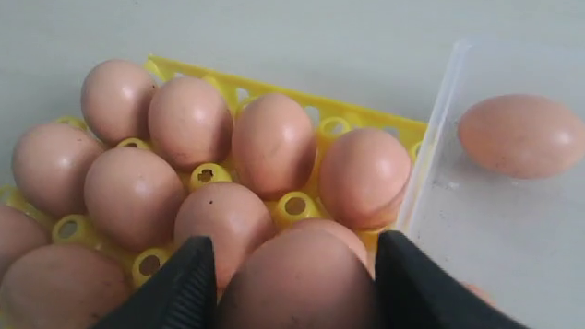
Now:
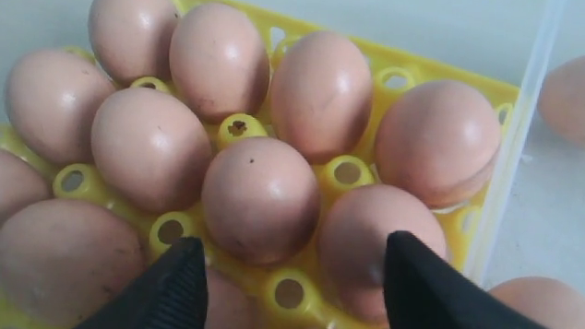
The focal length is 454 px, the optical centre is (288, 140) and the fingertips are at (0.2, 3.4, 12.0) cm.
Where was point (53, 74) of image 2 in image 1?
[53, 143]
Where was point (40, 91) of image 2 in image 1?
[41, 158]
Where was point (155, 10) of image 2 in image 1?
[136, 85]
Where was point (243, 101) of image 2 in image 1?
[210, 153]
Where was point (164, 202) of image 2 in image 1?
[144, 240]
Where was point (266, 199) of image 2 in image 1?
[224, 232]
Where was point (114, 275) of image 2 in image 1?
[102, 303]
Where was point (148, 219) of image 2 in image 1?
[130, 256]
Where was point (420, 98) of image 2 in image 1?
[345, 143]
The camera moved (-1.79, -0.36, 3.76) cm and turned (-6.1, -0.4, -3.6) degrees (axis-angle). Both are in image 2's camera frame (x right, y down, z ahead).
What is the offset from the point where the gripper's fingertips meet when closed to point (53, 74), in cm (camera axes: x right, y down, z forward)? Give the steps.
Same point in image 1: (53, 143)
Lens distortion: small
With the camera's turn undone = (53, 143) rotated by (6.1, 0.4, 3.6) degrees = (57, 80)
Disparity in y = 80 − 74 = 6 px, too small to triangulate
Estimated depth ≈ 17.2 cm
Right of the camera = (x − centre x) × depth ÷ focal length = (53 − 288) × 17.2 ÷ 454 = -8.9 cm
Down from the camera = (y − centre y) × depth ÷ focal length = (74 − 140) × 17.2 ÷ 454 = -2.5 cm
From the fingertips = (right, down, depth) − fingertips = (-8.9, -2.5, 17.2) − (0.2, 3.4, 12.0) = (-9.1, -5.9, 5.2) cm
Between the fingers? no
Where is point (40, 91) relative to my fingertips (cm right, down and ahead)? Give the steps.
Same point in image 1: (41, 158)
Lens distortion: small
With the camera's turn undone = (41, 158) rotated by (6.1, 0.4, 3.6) degrees = (45, 94)
Disparity in x = 45 − 40 = 5 px, too small to triangulate
Estimated depth ≈ 16.9 cm
Right of the camera = (x − centre x) × depth ÷ focal length = (40 − 288) × 16.9 ÷ 454 = -9.2 cm
Down from the camera = (y − centre y) × depth ÷ focal length = (91 − 140) × 16.9 ÷ 454 = -1.8 cm
From the fingertips = (right, down, depth) − fingertips = (-9.2, -1.8, 16.9) − (0.2, 3.4, 12.0) = (-9.4, -5.2, 4.9) cm
Between the fingers? no
